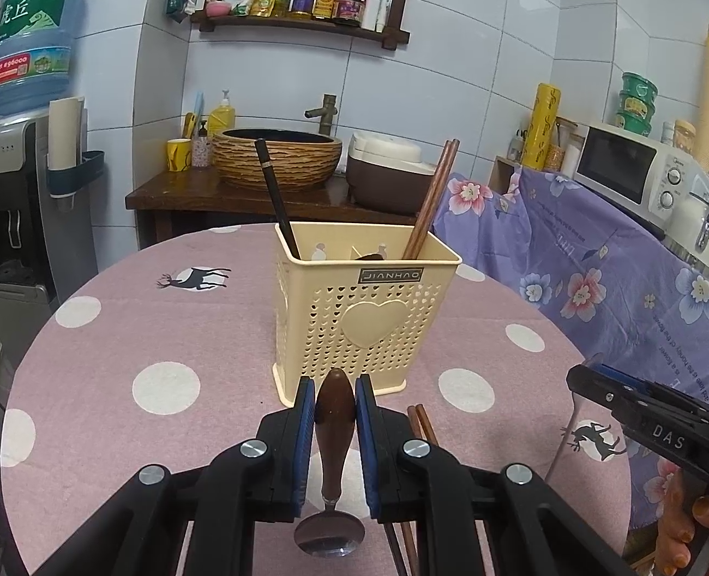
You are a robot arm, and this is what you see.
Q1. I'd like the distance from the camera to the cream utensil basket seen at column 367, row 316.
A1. 26.0 cm.

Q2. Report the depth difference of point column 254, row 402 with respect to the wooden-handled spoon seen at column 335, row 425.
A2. 17.5 cm.

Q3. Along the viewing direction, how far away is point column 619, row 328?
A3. 64.2 cm.

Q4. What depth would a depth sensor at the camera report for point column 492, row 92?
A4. 114.3 cm.

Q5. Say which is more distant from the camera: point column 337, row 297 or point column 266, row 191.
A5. Point column 266, row 191.

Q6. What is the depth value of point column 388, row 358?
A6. 30.5 cm.

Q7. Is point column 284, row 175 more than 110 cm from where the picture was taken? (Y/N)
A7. N.

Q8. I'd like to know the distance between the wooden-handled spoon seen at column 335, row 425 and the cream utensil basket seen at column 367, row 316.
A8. 14.7 cm.

